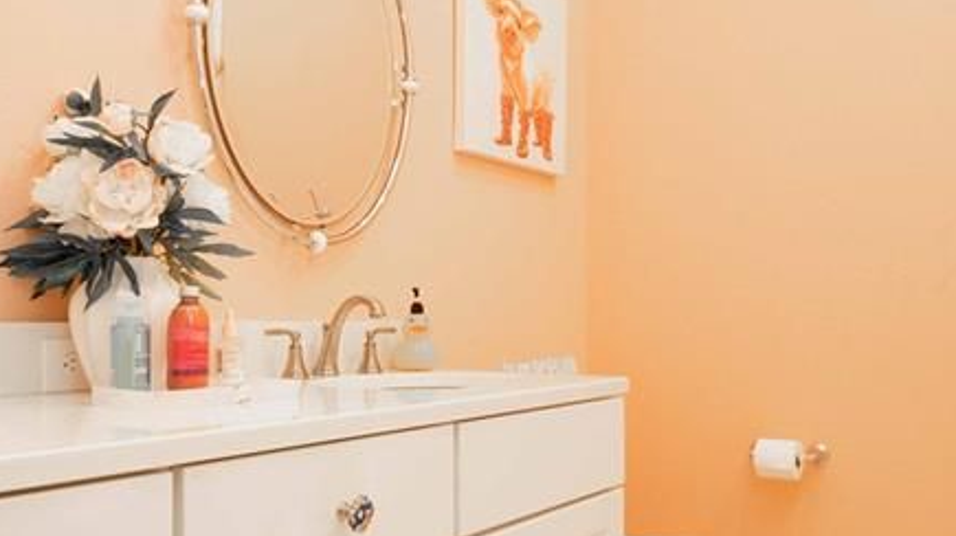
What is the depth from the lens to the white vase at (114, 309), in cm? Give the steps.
Edge pixels: (133, 258), (132, 389)
Physical size across the view ≈ 16.6 cm
Size in the image = √((133 − 132)² + (389 − 258)²) = 131 px
Focal length ≈ 930 px
Distance = focal length × physical size / size in the image = 930 × 16.6 / 131 = 117.8 cm
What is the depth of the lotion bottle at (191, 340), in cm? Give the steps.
Edge pixels: (189, 290), (189, 389)
Physical size across the view ≈ 12.4 cm
Size in the image = 389 − 290 = 99 px
Distance = focal length × physical size / size in the image = 930 × 12.4 / 99 = 116.5 cm
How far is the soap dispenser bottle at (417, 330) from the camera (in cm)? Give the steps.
Edge pixels: (414, 288), (413, 372)
Physical size across the view ≈ 16.2 cm
Size in the image = √((414 − 413)² + (372 − 288)²) = 84 px
Distance = focal length × physical size / size in the image = 930 × 16.2 / 84 = 179.4 cm
